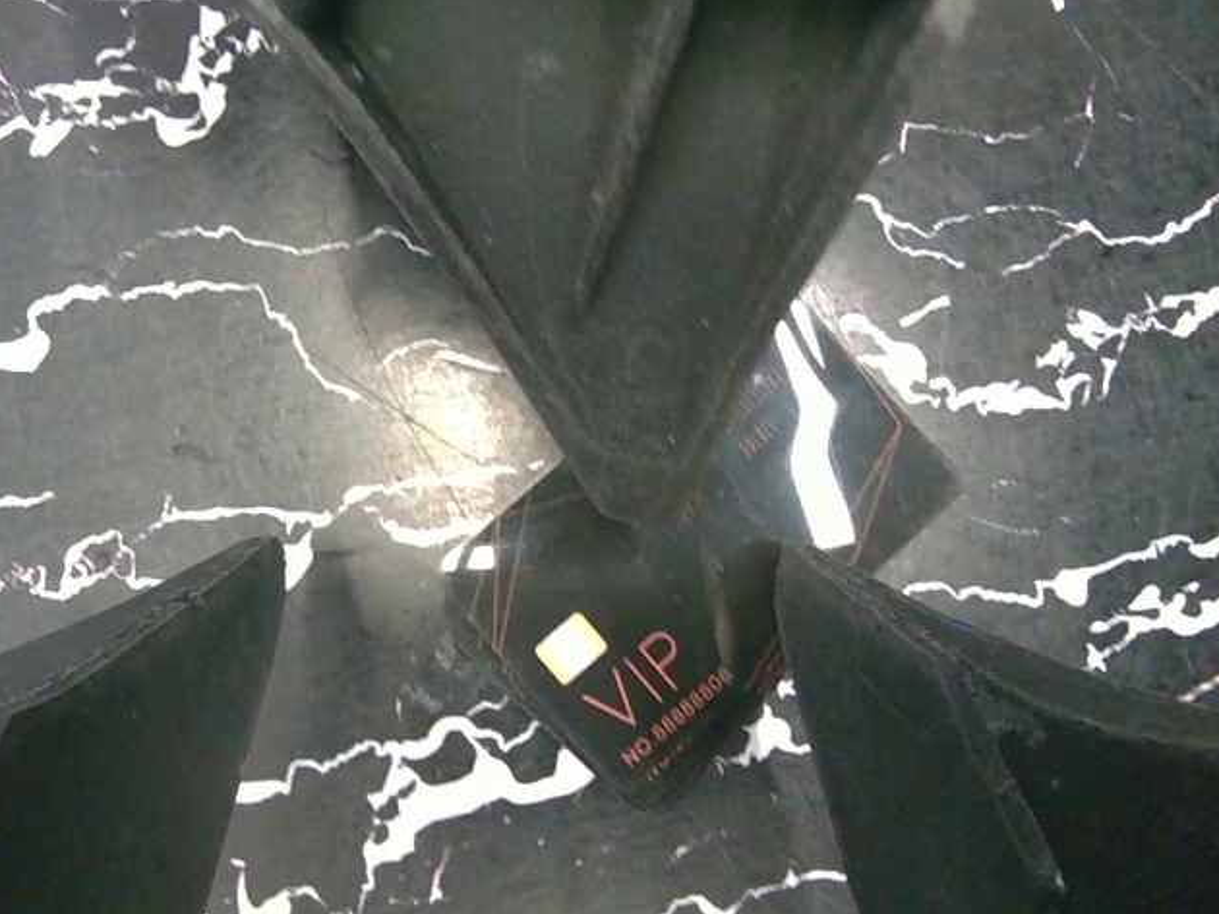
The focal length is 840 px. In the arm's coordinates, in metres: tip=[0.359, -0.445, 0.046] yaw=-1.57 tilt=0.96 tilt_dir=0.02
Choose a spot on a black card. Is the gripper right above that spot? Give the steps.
Black card: pixel (612, 614)
Where the gripper would land: (525, 561)
Offset right in the picture ~ 0.015 m
Offset up in the picture ~ -0.010 m
Picture right, in the arm's axes = (cos(yaw), sin(yaw)) = (cos(-1.57), sin(-1.57)) = (0.001, -1.000)
Picture up, in the arm's axes = (-sin(yaw), cos(yaw)) = (1.000, 0.001)
Move = offset right * picture right + offset up * picture up = 0.015 * (0.001, -1.000) + (-0.010) * (1.000, 0.001) = (-0.010, -0.015) m
New position = tip + move = (0.359, -0.445) + (-0.010, -0.015) = (0.349, -0.460) m
Length of the move = sqrt((-0.010)**2 + (-0.015)**2) = 0.018 m
Lined up (within 0.02 m)? 0.018 < 0.02, so yes
